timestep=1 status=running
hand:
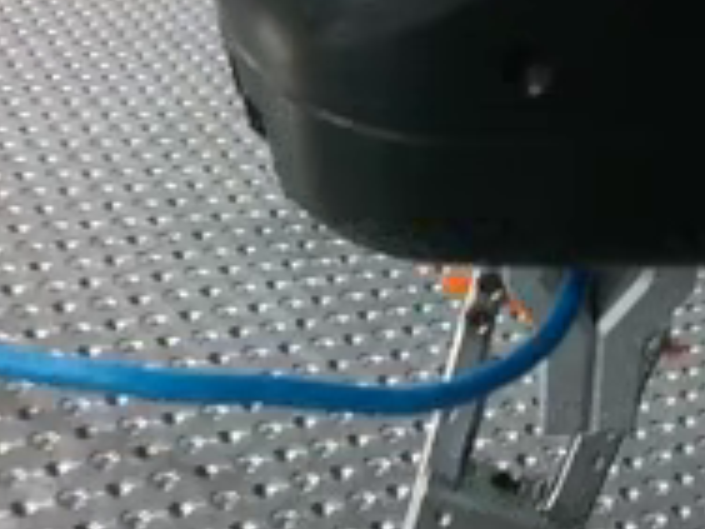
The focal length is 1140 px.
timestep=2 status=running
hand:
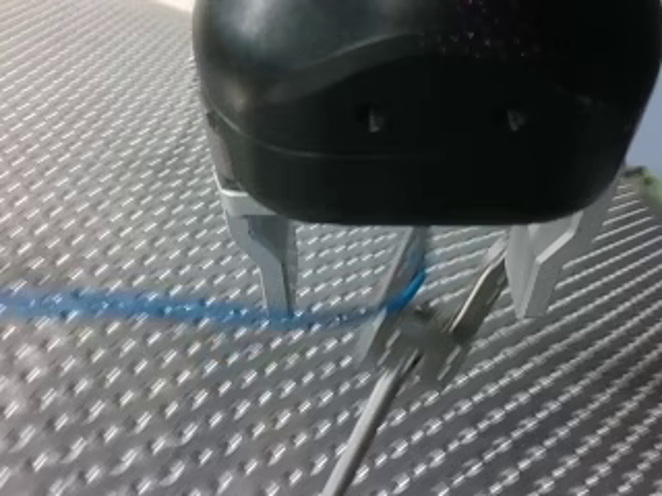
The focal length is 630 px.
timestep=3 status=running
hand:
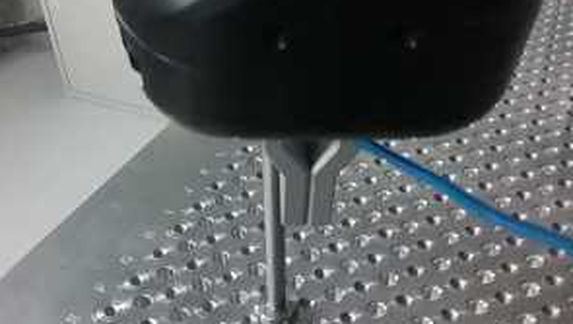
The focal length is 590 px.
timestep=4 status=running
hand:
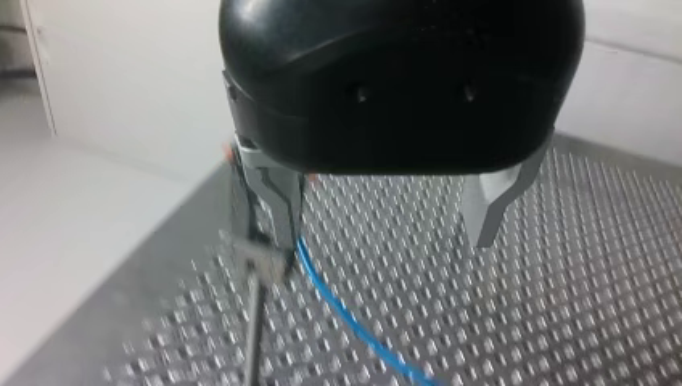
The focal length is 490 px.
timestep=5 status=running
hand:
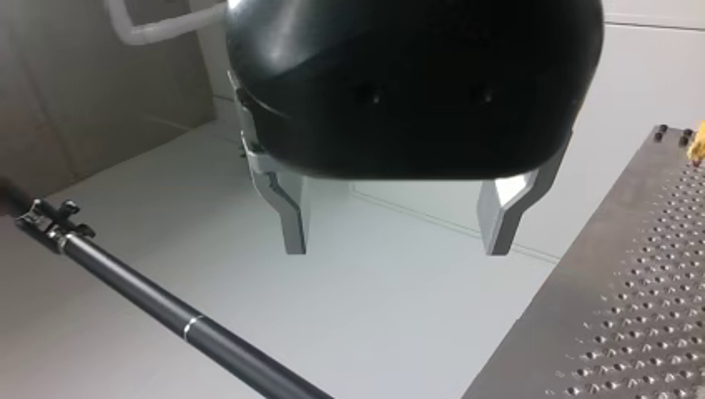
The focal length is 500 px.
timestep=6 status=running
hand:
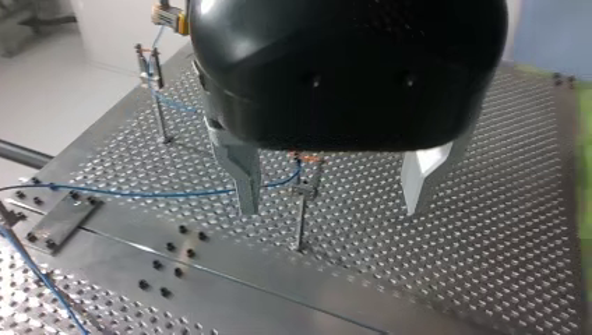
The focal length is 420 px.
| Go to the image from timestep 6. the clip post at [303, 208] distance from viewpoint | 51 cm |
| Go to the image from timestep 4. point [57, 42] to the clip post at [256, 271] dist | 149 cm |
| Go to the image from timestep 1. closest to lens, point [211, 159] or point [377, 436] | Point [377, 436] |
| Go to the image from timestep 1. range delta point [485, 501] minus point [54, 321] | -23 cm |
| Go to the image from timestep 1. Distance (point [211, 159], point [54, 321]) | 16 cm |
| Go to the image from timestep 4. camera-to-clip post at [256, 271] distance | 23 cm |
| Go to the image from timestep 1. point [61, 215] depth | 50 cm |
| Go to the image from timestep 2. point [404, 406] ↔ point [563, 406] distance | 11 cm |
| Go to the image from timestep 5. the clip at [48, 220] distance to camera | 62 cm |
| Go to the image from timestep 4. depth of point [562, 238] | 48 cm |
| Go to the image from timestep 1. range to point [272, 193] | 55 cm |
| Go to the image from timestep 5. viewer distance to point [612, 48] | 115 cm |
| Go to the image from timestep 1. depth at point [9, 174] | 52 cm |
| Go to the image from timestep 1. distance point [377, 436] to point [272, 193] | 18 cm |
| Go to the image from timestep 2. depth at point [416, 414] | 33 cm |
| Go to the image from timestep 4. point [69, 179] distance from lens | 149 cm |
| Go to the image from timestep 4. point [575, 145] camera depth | 66 cm |
